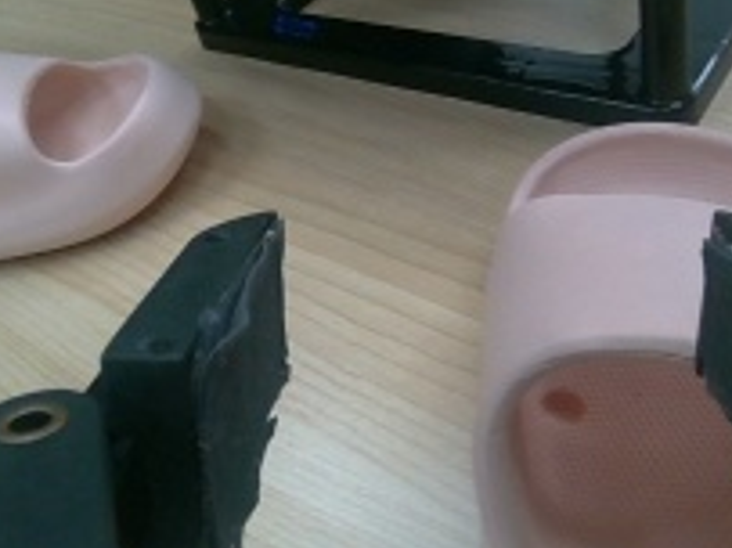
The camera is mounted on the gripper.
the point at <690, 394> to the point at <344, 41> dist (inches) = 9.6
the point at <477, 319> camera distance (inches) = 9.6
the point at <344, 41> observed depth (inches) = 14.4
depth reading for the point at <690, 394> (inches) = 7.2
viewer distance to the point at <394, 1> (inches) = 15.9
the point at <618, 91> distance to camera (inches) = 11.1
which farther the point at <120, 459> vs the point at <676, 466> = point at <676, 466>
